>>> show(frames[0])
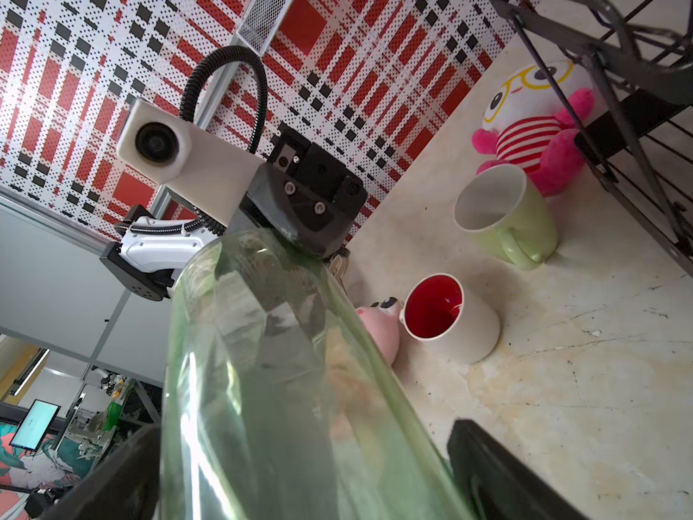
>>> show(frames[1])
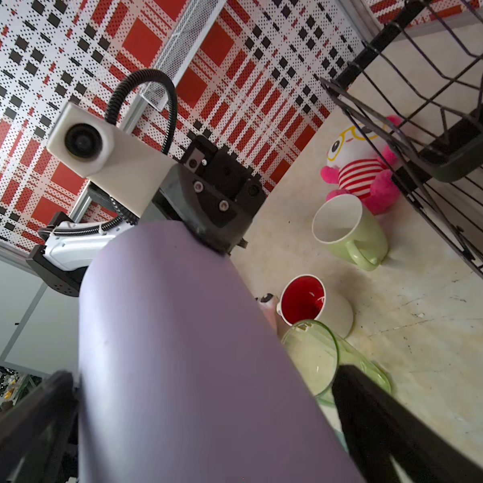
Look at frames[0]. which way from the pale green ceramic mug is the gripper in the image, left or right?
left
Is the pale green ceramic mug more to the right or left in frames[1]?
right
